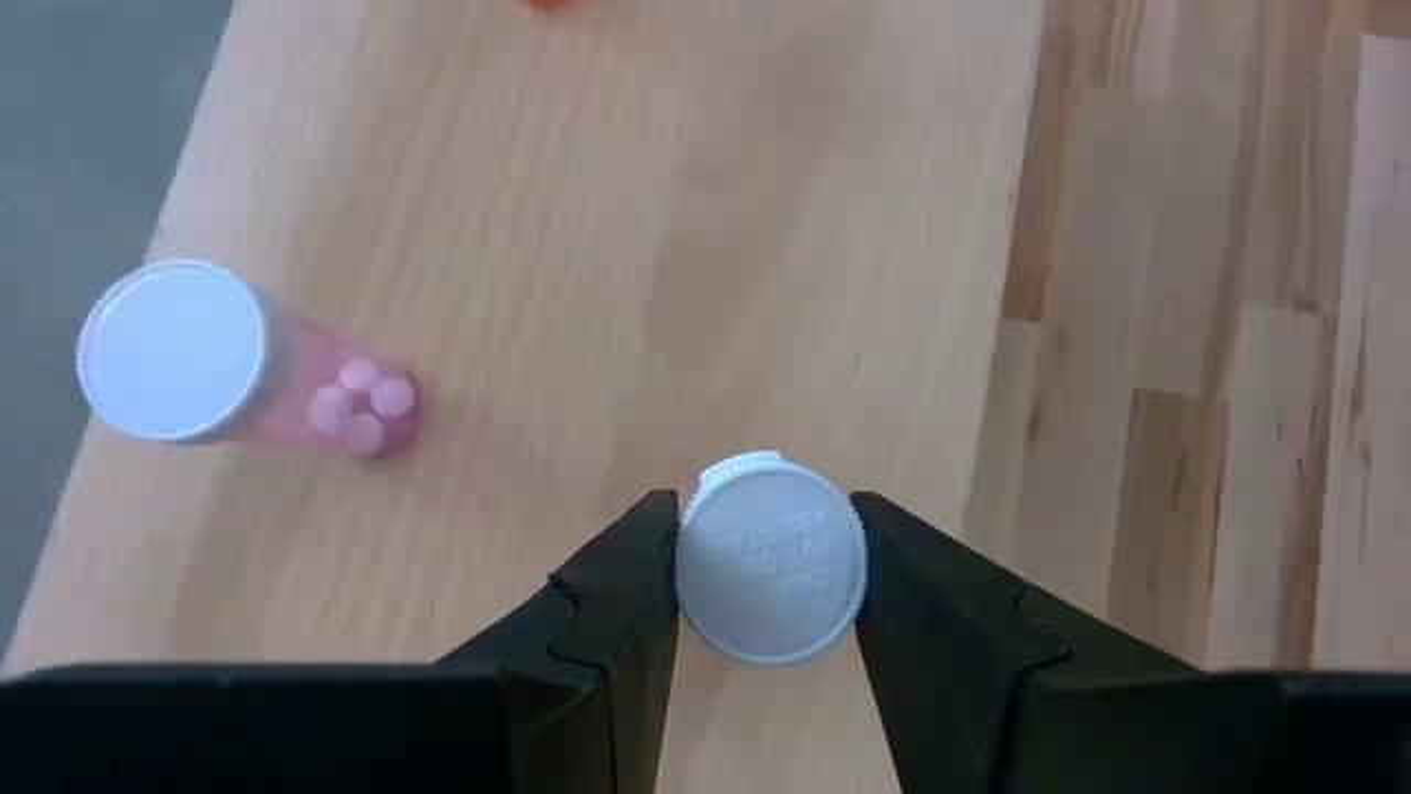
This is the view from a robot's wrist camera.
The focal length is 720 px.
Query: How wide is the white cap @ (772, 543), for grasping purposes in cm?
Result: 2.3 centimetres
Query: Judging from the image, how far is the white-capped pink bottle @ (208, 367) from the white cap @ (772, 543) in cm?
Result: 8.1 centimetres
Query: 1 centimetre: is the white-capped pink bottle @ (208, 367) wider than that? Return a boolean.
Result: True
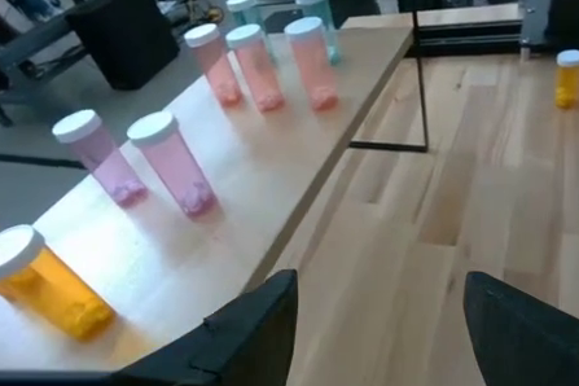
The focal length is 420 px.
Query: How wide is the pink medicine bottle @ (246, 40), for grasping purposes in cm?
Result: 2.5 centimetres
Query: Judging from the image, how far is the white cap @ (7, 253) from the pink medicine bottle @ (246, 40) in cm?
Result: 20.3 centimetres
